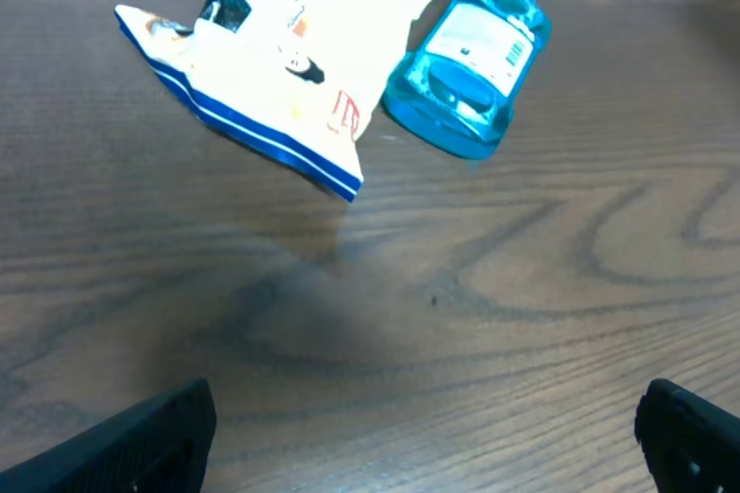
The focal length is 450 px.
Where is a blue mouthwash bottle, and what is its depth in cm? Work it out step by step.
Location: (455, 81)
Edge pixels: (422, 44), (519, 89)
Apparent size = sqrt((519 - 422)^2 + (89 - 44)^2) = 107 px
Physical size: about 6.5 cm
Distance = focal length * physical size / apparent size = 450 * 6.5 / 107 = 27.3 cm
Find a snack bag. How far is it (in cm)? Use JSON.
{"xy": [278, 66], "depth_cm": 20.5}
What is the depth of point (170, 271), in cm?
20.4
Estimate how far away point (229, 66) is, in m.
0.196
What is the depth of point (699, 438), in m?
0.075
